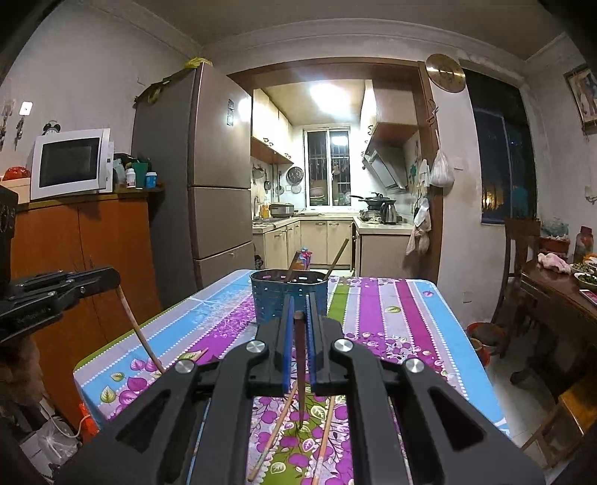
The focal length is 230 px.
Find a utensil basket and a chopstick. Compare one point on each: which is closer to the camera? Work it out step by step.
Utensil basket: pixel (270, 288), depth ≈ 41.8 cm
Chopstick: pixel (270, 441), depth ≈ 21.0 cm
Compare the depths: 21.0 < 41.8
Answer: chopstick
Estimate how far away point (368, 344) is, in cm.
42.4
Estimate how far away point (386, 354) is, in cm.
38.5
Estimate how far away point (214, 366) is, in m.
0.07
